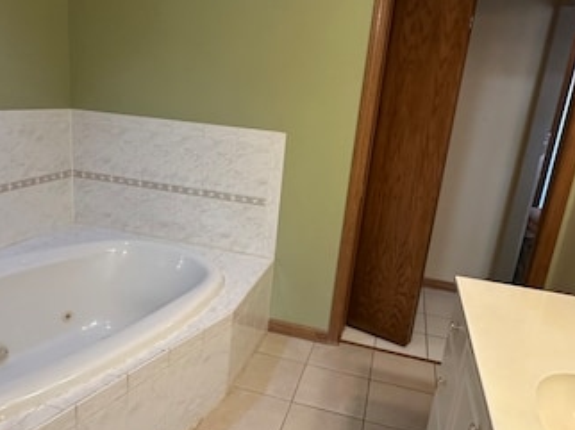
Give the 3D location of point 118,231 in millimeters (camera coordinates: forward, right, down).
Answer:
(2611, -1001, 99)

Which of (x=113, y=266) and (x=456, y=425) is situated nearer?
(x=456, y=425)

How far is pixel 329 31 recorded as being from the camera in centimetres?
219

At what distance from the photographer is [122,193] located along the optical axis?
8.46ft

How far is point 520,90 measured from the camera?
3.08m

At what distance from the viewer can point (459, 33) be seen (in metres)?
2.28

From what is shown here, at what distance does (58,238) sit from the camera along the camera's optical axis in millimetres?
2424

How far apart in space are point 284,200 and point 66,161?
4.19 feet

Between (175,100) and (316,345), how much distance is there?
155 cm

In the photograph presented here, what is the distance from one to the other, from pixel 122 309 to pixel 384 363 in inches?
56.0

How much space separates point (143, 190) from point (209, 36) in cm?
91

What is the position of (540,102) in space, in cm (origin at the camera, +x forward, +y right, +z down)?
(307, 164, -73)

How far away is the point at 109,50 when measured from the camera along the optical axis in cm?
242

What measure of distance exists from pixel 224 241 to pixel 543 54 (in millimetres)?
2360

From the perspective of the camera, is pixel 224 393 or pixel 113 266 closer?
pixel 224 393

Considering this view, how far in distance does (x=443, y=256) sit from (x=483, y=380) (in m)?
2.55

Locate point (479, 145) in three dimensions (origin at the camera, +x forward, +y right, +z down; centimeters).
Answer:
(321, 131, -47)

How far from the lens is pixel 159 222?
8.43ft

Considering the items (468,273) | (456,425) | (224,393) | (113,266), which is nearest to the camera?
(456,425)

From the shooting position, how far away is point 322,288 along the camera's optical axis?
250 cm

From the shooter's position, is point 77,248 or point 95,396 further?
point 77,248

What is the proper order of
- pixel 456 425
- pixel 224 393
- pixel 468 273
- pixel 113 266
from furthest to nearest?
pixel 468 273 → pixel 113 266 → pixel 224 393 → pixel 456 425

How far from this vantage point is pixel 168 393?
1.61 m
